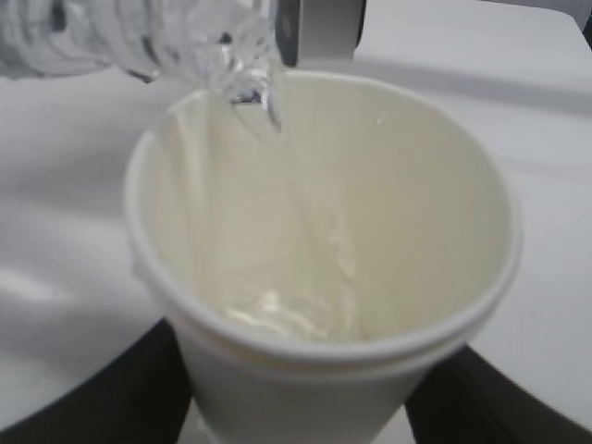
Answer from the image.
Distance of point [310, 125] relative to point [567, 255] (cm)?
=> 17.2 cm
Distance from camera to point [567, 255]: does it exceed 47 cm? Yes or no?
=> No
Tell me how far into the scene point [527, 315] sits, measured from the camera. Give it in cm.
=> 19.6 cm
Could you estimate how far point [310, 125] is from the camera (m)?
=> 0.123 m
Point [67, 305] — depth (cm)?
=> 19.1 cm
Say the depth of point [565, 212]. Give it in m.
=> 0.254 m
